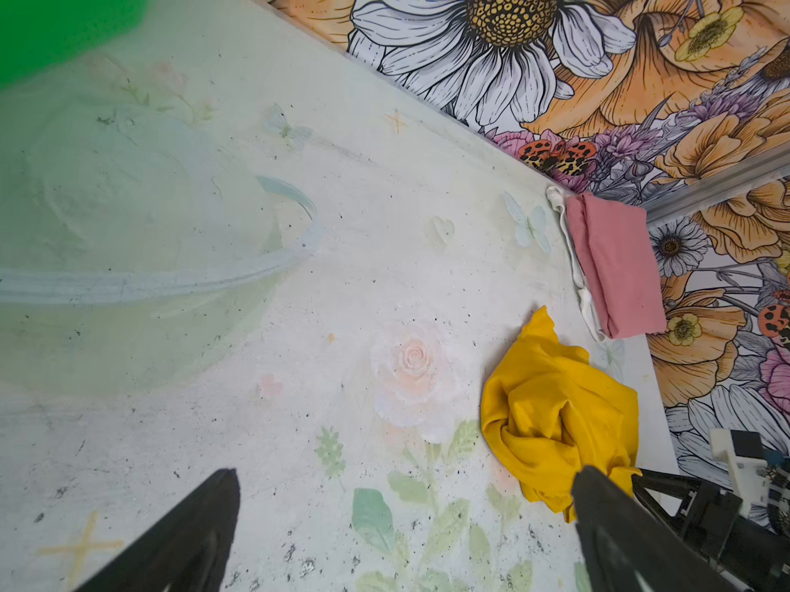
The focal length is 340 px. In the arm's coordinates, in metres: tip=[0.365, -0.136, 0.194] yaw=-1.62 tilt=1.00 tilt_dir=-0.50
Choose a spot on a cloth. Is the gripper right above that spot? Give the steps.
Cloth: at (557, 412)
Where the gripper would land: (252, 467)
Gap right in the picture ≈ 0.264 m
Gap up in the picture ≈ 0.041 m
Picture right, in the arm's axes = (cos(yaw), sin(yaw)) = (cos(-1.62), sin(-1.62)) = (-0.049, -0.999)
Picture up, in the arm's axes = (-sin(yaw), cos(yaw)) = (0.999, -0.049)
Move = gap right × picture right + gap up × picture up = 0.264 × (-0.049, -0.999) + 0.041 × (0.999, -0.049) = (0.028, -0.266) m
New position = tip + move = (0.365, -0.136) + (0.028, -0.266) = (0.393, -0.402) m
Length of the move = √(0.028² + (-0.266)²) = 0.267 m
Lined up (within 0.02 m)? 0.267 ≥ 0.02, so no
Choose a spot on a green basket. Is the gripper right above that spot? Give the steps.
Green basket: at (45, 32)
Where the gripper would land: (252, 467)
Gap right in the picture ≈ -0.172 m
Gap up in the picture ≈ 0.246 m
Picture right, in the arm's axes = (cos(yaw), sin(yaw)) = (cos(-1.62), sin(-1.62)) = (-0.049, -0.999)
Picture up, in the arm's axes = (-sin(yaw), cos(yaw)) = (0.999, -0.049)
Move = gap right × picture right + gap up × picture up = -0.172 × (-0.049, -0.999) + 0.246 × (0.999, -0.049) = (0.254, 0.160) m
New position = tip + move = (0.365, -0.136) + (0.254, 0.160) = (0.619, 0.024) m
Length of the move = √(0.254² + 0.160²) = 0.300 m
Lined up (within 0.02 m)? 0.300 ≥ 0.02, so no
